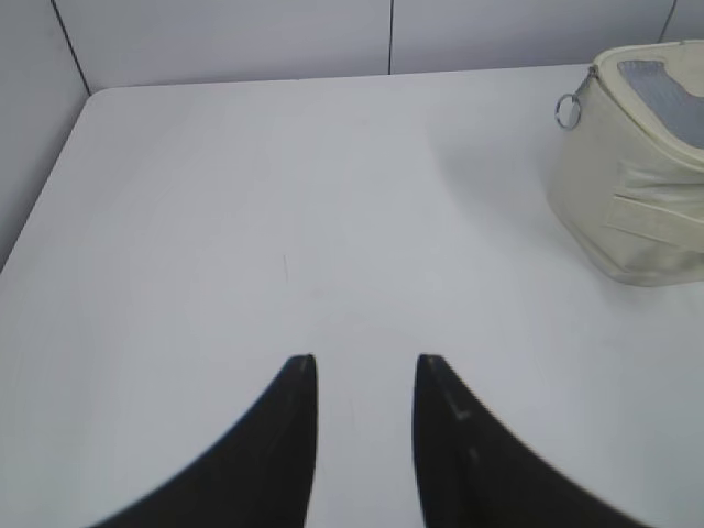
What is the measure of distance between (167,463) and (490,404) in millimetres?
216

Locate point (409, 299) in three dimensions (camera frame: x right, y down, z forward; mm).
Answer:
(47, 43, 436)

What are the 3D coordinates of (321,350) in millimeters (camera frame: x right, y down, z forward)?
(-23, 78, 404)

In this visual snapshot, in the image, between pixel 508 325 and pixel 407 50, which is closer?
pixel 508 325

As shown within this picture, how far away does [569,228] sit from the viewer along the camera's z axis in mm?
484

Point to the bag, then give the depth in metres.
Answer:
(638,187), 0.392 metres

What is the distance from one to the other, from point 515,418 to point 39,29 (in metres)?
0.59

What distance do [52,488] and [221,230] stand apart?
23.5 cm

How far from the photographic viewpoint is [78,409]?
0.37 m

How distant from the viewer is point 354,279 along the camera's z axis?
450 millimetres

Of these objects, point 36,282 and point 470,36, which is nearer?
point 36,282

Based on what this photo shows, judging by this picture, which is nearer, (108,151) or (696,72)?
(696,72)

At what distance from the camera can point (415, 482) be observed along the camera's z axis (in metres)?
0.34

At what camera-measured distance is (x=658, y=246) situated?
16.30 inches

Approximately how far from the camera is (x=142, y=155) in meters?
0.57

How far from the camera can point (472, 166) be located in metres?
0.56

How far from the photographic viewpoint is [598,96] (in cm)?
41.1

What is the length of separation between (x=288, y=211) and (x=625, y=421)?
31.9cm
